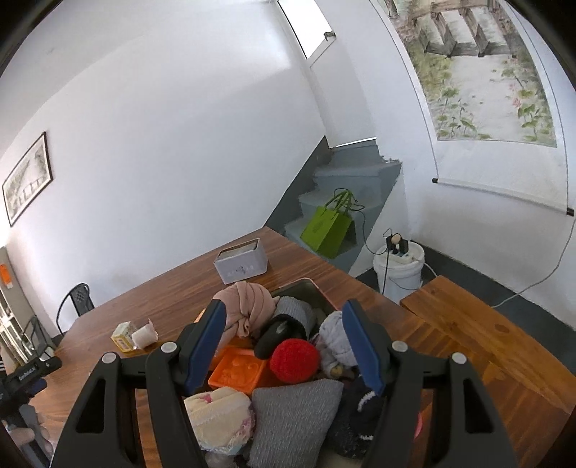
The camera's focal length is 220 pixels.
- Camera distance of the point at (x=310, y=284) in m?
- Approx. 0.29 meters.
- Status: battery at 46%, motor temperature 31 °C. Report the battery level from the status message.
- 46%
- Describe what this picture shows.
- A black gripper is held over a container full of soft, rolled-up fabric items and a few colourful objects, in a white-walled room with grey steps and a green bag in the background.
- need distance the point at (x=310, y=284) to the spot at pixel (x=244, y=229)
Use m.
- Approx. 1.74 meters.
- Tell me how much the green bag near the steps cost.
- Can't tell from the photo.
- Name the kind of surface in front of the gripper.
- It is a brown wooden surface with visible grain.
